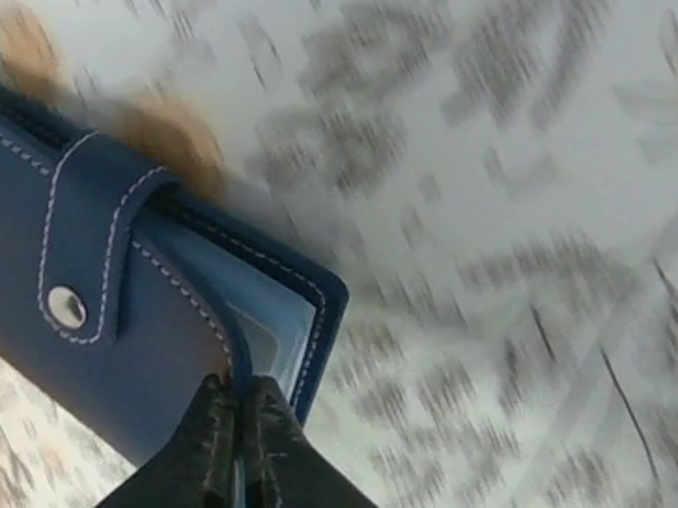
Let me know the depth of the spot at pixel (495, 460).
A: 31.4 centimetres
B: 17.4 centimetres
B
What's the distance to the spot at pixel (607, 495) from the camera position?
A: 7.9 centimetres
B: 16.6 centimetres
B
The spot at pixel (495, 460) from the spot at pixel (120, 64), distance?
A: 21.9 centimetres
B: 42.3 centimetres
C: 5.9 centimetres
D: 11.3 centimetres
D
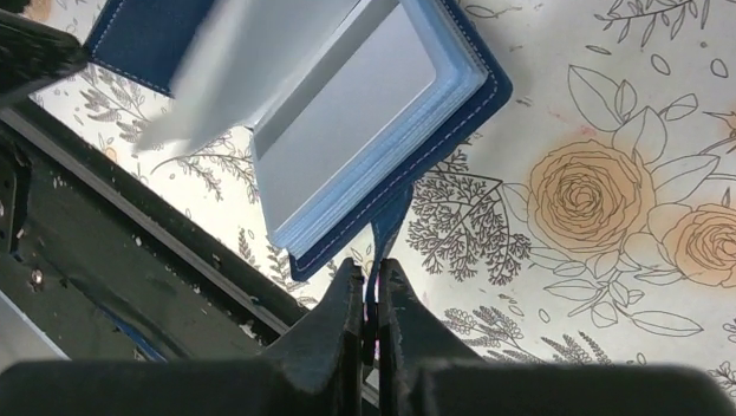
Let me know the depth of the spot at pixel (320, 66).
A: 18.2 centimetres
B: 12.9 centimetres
A
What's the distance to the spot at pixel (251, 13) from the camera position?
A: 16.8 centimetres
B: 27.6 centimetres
A
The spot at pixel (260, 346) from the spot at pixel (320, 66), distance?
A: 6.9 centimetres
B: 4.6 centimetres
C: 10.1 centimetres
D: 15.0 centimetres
D
